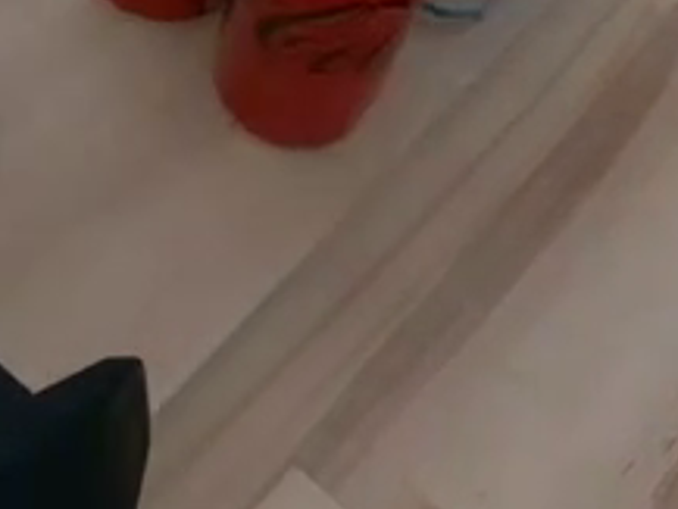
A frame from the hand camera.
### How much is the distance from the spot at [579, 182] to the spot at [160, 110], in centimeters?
~20.6 centimeters

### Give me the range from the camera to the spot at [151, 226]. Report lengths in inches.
~15.5 inches

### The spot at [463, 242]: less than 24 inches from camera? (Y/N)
Y

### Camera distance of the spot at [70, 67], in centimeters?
~40.9 centimeters

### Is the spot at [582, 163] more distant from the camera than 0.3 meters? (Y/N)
Y

